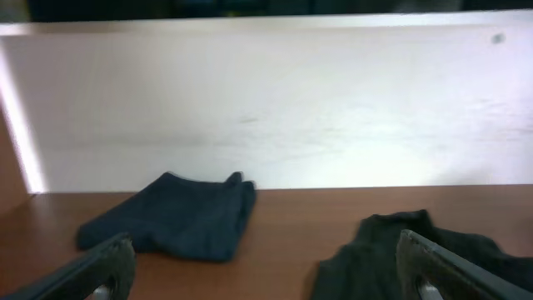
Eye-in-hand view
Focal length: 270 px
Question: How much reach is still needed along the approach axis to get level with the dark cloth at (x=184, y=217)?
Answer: The dark cloth at (x=184, y=217): 0.312 m.

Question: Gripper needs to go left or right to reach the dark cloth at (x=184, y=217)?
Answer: Left, as far as I can tell.

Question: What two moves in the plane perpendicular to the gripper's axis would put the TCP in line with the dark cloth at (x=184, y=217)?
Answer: The gripper should go 0.149 m to the left and 0.251 m down.

